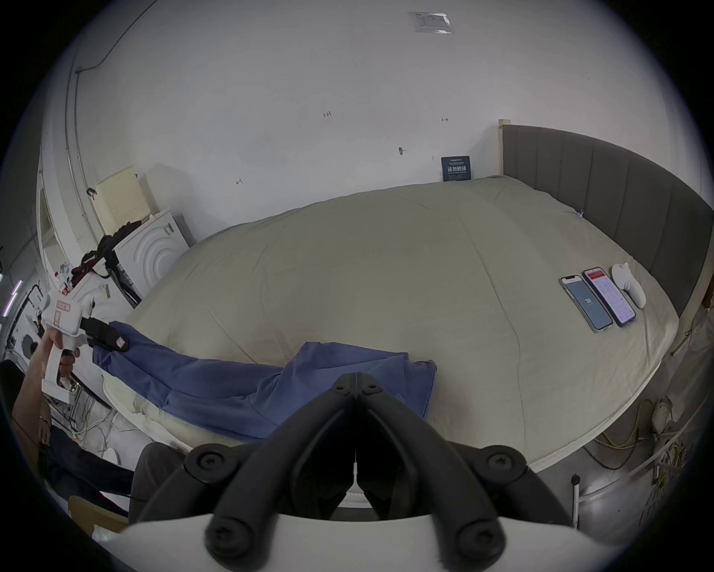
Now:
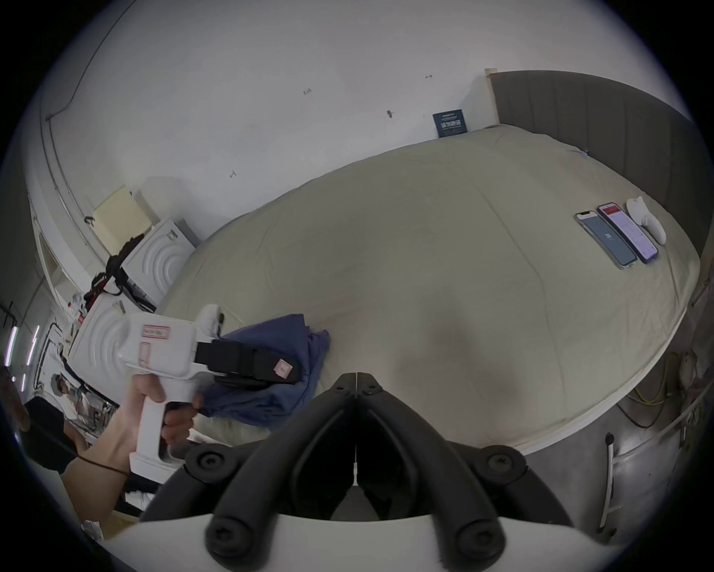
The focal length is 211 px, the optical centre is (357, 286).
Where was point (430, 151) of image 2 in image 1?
[433, 194]
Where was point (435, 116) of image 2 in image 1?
[443, 159]
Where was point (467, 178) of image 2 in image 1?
[464, 231]
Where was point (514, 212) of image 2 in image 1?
[504, 270]
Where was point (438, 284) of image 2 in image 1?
[425, 333]
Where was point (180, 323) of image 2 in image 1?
moved
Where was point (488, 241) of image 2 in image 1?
[475, 297]
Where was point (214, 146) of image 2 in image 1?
[226, 149]
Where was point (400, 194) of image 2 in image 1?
[400, 237]
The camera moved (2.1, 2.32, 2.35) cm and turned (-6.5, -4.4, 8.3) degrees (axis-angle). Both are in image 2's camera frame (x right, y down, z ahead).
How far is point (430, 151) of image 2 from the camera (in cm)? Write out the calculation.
In image 1: (433, 194)
Lens distortion: too large to triangulate
Estimated depth ≈ 67.9 cm
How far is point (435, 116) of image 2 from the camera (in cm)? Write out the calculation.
In image 1: (443, 159)
Lens distortion: too large to triangulate
Estimated depth ≈ 82.6 cm
